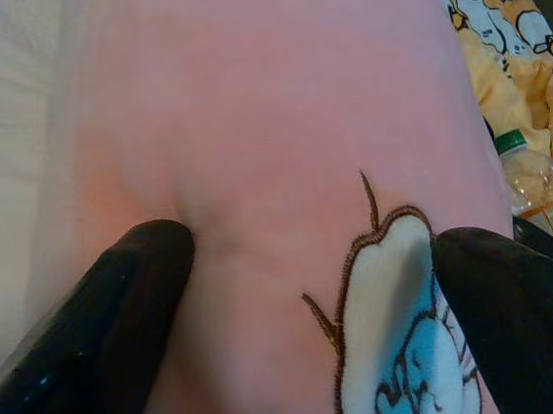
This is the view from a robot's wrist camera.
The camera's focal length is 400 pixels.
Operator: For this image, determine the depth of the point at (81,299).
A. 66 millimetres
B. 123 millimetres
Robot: A
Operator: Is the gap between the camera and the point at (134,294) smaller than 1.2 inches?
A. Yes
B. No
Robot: B
